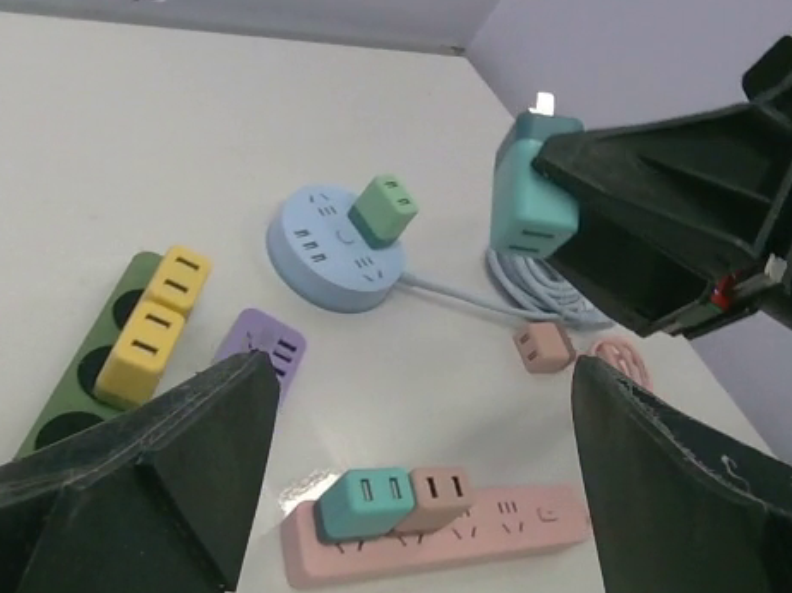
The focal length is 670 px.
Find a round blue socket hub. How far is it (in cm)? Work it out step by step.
Position in the image: (324, 261)
Opposite edges: (285, 201), (379, 303)
Size in pixels = sqrt((379 - 285)**2 + (303 - 201)**2) = 139 px
True size ~ 10.7 cm
Depth = focal length * true size / size in pixels = 670 * 10.7 / 139 = 51.6 cm
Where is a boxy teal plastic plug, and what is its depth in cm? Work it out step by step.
Position in the image: (534, 215)
Opposite edges: (532, 255), (542, 113)
Size in pixels = sqrt((542 - 532)**2 + (255 - 113)**2) = 142 px
True size ~ 5.2 cm
Depth = focal length * true size / size in pixels = 670 * 5.2 / 142 = 24.5 cm
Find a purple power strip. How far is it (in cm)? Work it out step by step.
Position in the image: (256, 333)
Opposite edges: (229, 330), (295, 371)
Size in pixels = sqrt((295 - 229)**2 + (371 - 330)**2) = 78 px
True size ~ 4.8 cm
Depth = focal length * true size / size in pixels = 670 * 4.8 / 78 = 41.2 cm
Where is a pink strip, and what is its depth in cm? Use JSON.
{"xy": [520, 521], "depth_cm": 45.9}
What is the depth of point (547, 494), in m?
0.49
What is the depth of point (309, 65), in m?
0.70
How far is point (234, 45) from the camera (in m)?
0.65
